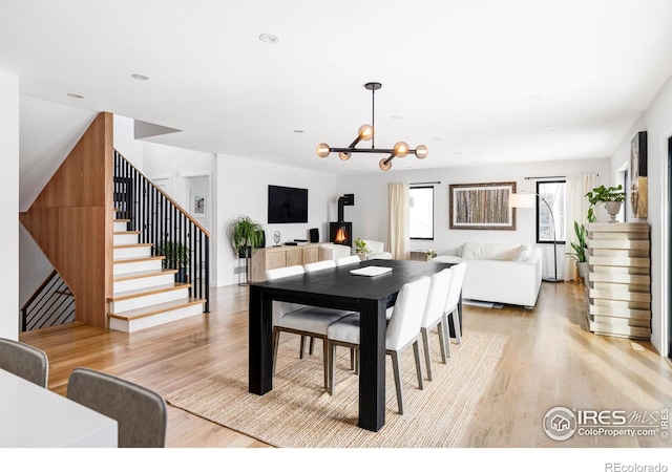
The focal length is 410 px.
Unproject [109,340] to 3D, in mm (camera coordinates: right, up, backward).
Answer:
(-2268, -1047, -4133)

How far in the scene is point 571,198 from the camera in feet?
26.5

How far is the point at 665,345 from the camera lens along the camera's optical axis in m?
3.66

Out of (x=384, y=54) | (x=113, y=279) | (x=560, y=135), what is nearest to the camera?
(x=384, y=54)

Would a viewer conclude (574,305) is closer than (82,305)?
No

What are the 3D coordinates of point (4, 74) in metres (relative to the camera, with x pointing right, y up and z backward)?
(-2.71, 1.32, -3.38)

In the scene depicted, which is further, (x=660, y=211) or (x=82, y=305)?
(x=82, y=305)

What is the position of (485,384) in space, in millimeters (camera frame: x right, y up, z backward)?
(1119, -1111, -3084)

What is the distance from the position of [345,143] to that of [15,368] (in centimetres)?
533

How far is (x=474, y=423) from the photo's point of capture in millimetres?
2477

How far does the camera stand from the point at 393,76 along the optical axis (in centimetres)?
337

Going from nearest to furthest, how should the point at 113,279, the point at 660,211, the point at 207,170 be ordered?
1. the point at 660,211
2. the point at 113,279
3. the point at 207,170

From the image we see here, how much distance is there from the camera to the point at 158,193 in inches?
221

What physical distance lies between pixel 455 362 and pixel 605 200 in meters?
2.80

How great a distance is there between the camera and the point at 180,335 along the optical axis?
433cm

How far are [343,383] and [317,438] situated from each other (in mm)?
800

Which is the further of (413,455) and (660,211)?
(660,211)

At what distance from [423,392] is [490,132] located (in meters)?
3.88

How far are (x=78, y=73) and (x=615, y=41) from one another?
400cm

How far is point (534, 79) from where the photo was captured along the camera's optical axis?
3428mm

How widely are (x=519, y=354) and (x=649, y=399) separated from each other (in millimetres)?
1075

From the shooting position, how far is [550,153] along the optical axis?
725 centimetres

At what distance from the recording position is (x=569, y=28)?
2.54 m
